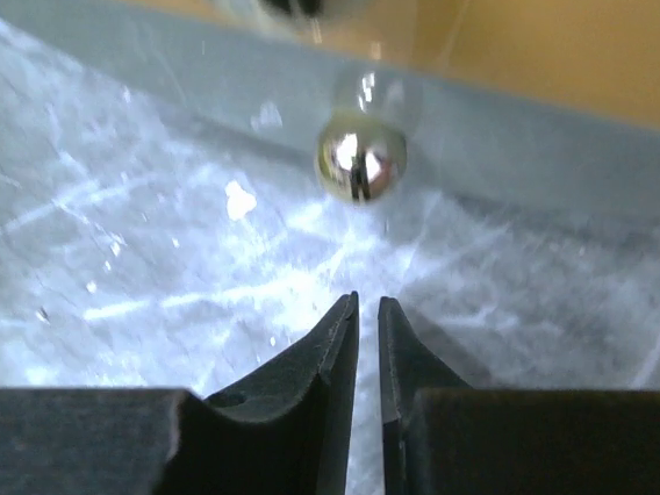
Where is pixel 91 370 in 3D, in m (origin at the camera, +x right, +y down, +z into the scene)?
(-0.084, 0.043, 0.189)

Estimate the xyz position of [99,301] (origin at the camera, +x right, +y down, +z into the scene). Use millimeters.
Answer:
(-83, 19, 192)

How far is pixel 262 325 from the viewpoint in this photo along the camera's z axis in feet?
0.593

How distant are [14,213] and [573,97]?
20.2 cm

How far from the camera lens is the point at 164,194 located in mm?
194

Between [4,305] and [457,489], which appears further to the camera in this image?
[4,305]

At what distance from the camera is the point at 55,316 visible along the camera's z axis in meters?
0.194

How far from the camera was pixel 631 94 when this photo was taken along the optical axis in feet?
0.249

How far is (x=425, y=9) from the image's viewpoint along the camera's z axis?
0.259ft

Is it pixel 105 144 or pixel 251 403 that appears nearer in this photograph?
pixel 251 403

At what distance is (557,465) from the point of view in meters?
0.029

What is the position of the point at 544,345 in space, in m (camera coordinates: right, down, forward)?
(0.073, 0.033, 0.164)

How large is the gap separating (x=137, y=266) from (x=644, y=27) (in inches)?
6.81

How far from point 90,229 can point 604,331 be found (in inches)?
7.39

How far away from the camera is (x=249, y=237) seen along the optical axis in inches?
7.33

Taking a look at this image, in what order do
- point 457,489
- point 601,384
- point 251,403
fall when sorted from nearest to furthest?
1. point 457,489
2. point 251,403
3. point 601,384

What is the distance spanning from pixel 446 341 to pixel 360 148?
0.083 m

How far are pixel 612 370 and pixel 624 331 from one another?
0.013 metres

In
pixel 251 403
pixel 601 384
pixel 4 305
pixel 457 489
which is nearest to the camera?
pixel 457 489

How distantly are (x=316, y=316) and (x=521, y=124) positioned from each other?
10.7cm

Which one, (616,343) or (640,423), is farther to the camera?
(616,343)

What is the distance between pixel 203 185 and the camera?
0.631 ft

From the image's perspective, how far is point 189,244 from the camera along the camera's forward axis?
0.190 metres
